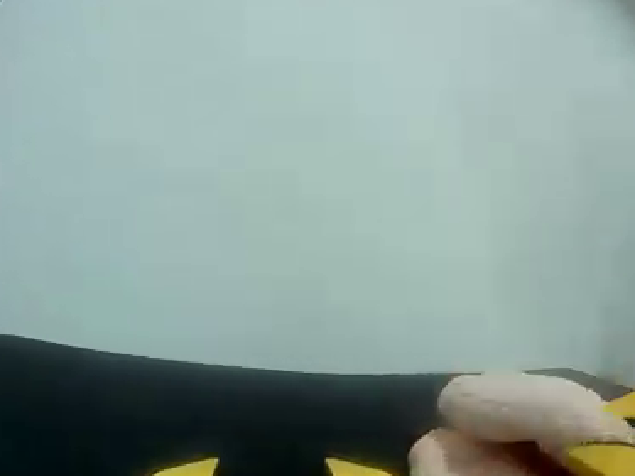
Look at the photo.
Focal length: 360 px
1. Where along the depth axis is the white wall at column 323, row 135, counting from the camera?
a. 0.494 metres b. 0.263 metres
a
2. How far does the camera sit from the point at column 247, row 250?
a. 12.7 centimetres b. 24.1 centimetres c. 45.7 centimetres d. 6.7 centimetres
c
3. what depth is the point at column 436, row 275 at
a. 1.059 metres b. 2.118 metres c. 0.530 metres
c
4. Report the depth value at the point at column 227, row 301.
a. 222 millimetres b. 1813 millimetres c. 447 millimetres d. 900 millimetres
c
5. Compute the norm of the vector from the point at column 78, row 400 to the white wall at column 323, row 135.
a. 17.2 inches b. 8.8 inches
a
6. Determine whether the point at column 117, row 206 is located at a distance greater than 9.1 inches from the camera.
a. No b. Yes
b
